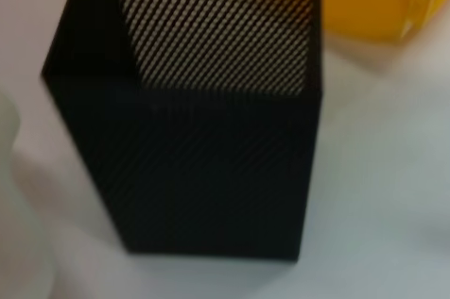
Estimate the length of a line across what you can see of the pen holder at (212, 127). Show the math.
Real size ≈ 7.0 cm
Edge pixels: (52, 100), (320, 100)
Apparent size = 320 - 52 = 268 px
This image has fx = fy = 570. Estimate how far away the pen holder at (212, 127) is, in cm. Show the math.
Depth = focal length × real size / apparent size = 570 × 7.0 / 268 = 14.9 cm
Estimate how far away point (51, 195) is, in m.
0.249
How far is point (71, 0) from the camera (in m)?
0.159
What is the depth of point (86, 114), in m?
0.156
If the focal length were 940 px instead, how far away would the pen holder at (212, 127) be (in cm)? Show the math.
Depth = focal length × real size / apparent size = 940 × 7.0 / 268 = 24.6 cm
